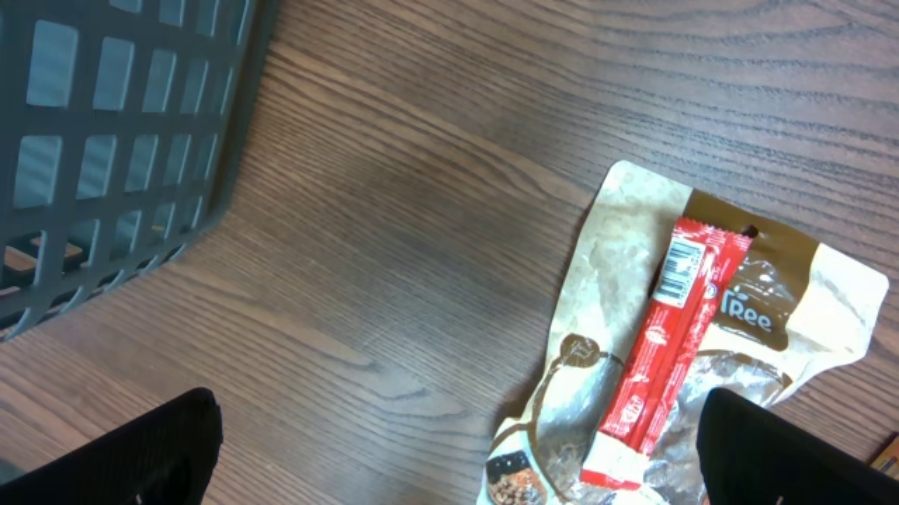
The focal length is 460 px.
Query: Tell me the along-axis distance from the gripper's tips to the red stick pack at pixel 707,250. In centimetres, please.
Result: 12.3
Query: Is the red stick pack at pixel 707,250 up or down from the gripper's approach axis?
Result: down
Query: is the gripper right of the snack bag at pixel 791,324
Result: no
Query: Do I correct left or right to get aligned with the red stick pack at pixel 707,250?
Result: right
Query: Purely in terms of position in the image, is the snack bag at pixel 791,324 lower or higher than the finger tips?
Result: higher
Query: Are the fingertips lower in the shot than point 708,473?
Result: no
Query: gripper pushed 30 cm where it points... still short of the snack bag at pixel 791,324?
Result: no
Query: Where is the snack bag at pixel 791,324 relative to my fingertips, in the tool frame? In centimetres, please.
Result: 17.3 right / 6.0 down / 11.9 forward
